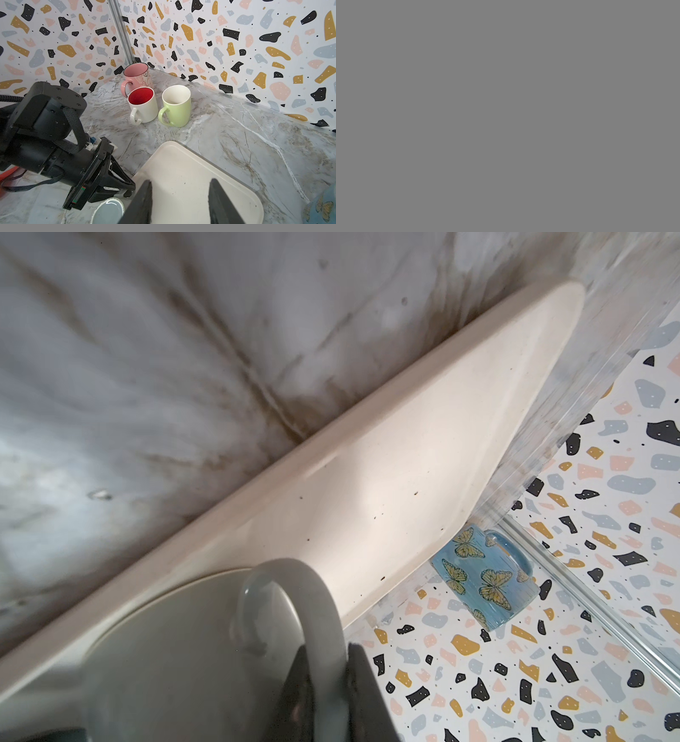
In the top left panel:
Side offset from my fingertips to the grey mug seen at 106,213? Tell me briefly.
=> 12.2 cm to the left or so.
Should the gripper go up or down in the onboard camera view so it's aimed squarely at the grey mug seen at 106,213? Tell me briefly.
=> In the picture, down.
